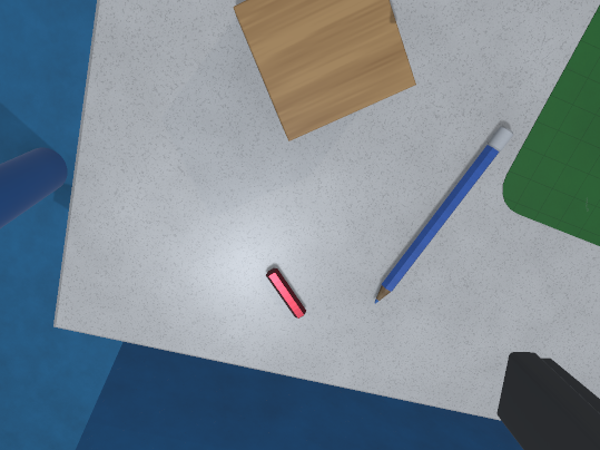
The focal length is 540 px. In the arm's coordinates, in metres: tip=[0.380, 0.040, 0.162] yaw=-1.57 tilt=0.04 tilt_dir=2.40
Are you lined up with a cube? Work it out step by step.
Cube: at (324, 52)
Where the gripper would land: (243, 166)
Error right in the picture ≈ 0.033 m
Error up in the picture ≈ 0.060 m
Picture right, in the arm's axes = (cos(yaw), sin(yaw)) = (cos(-1.57), sin(-1.57)) = (0.001, -1.000)
Picture up, in the arm's axes = (-sin(yaw), cos(yaw)) = (1.000, 0.001)
Move = error right * picture right + error up * picture up = 0.033 * (0.001, -1.000) + 0.060 * (1.000, 0.001) = (0.060, -0.033) m
Goal = tip + move = (0.380, 0.040) + (0.060, -0.033) = (0.440, 0.007) m
Distance to move = sqrt(0.060^2 + (-0.033)^2) = 0.068 m
Lined up (within 0.02 m)? 0.068 >= 0.02, so no
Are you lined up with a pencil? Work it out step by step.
Pencil: at (445, 209)
Where the gripper would land: (243, 166)
Error right in the picture ≈ 0.114 m
Error up in the picture ≈ -0.019 m
Picture right, in the arm's axes = (cos(yaw), sin(yaw)) = (cos(-1.57), sin(-1.57)) = (0.001, -1.000)
Picture up, in the arm's axes = (-sin(yaw), cos(yaw)) = (1.000, 0.001)
Move = error right * picture right + error up * picture up = 0.114 * (0.001, -1.000) + (-0.019) * (1.000, 0.001) = (-0.019, -0.114) m
Goal = tip + move = (0.380, 0.040) + (-0.019, -0.114) = (0.361, -0.074) m
Distance to move = sqrt((-0.019)^2 + (-0.114)^2) = 0.116 m
Lined up (within 0.02 m)? 0.116 >= 0.02, so no
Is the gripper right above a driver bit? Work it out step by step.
Driver bit: at (286, 293)
Where the gripper would land: (243, 166)
Error right in the picture ≈ 0.028 m
Error up in the picture ≈ -0.074 m
Picture right, in the arm's axes = (cos(yaw), sin(yaw)) = (cos(-1.57), sin(-1.57)) = (0.001, -1.000)
Picture up, in the arm's axes = (-sin(yaw), cos(yaw)) = (1.000, 0.001)
Move = error right * picture right + error up * picture up = 0.028 * (0.001, -1.000) + (-0.074) * (1.000, 0.001) = (-0.074, -0.028) m
Goal = tip + move = (0.380, 0.040) + (-0.074, -0.028) = (0.306, 0.012) m
Distance to move = sqrt((-0.074)^2 + (-0.028)^2) = 0.079 m
Lined up (within 0.02 m)? 0.079 >= 0.02, so no
